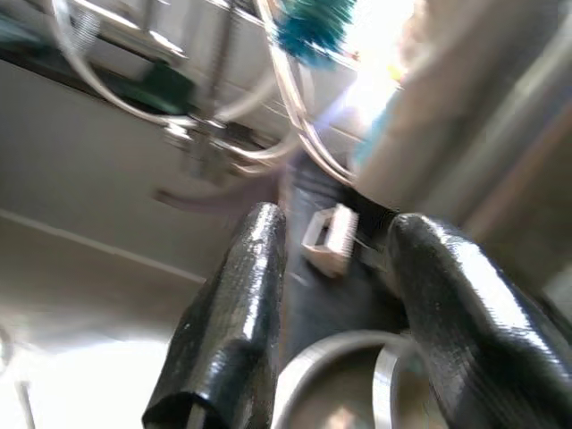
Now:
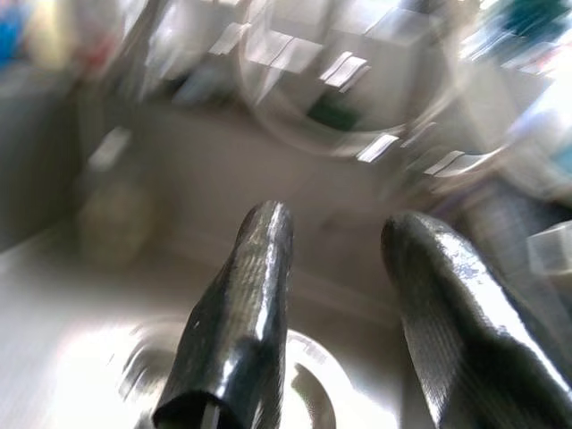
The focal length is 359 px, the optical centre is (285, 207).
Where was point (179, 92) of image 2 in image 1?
out of view
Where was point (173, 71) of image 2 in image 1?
out of view
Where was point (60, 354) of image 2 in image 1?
out of view
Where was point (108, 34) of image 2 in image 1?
out of view
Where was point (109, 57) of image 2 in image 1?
out of view
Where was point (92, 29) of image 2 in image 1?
out of view
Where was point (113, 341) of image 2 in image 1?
out of view
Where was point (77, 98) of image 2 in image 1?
out of view
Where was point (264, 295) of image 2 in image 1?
on the gripper
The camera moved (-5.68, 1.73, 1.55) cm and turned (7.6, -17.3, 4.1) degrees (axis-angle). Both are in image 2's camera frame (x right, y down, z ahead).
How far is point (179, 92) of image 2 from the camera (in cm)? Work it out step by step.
Same point in image 1: out of view, so can't triangulate
Estimated depth ≈ 46.6 cm
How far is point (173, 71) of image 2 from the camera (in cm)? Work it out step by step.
Same point in image 1: out of view, so can't triangulate
Estimated depth ≈ 47.2 cm
